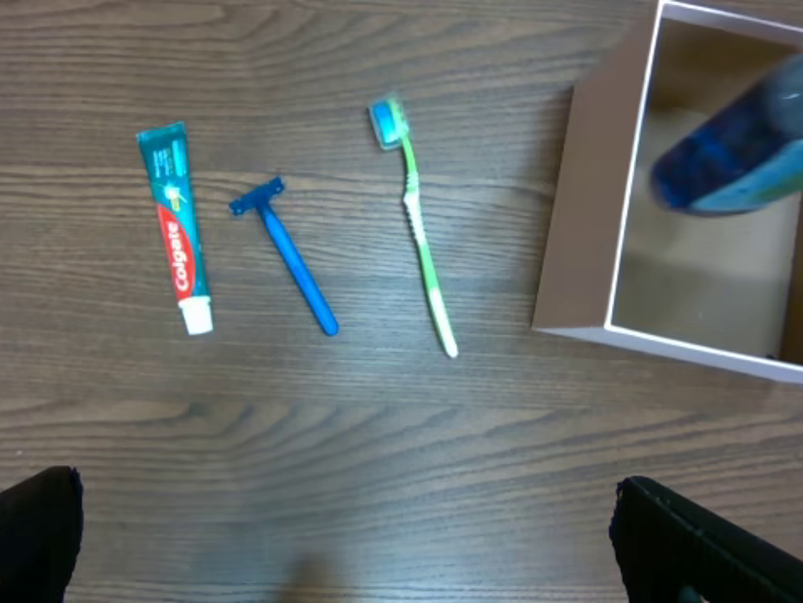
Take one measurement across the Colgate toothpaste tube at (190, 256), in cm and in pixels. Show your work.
True size ≈ 14.6 cm
Edge pixels: (159, 127), (209, 330)
Apparent size = √((209 − 159)² + (330 − 127)²) = 209 px
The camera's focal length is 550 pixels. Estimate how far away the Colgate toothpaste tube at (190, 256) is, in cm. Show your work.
Depth = focal length × true size / apparent size = 550 × 14.6 / 209 = 38.4 cm
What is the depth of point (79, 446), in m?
0.365
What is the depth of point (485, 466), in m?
0.376
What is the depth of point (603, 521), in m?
0.377
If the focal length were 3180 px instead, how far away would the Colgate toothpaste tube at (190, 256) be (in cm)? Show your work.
Depth = focal length × true size / apparent size = 3180 × 14.6 / 209 = 222.1 cm
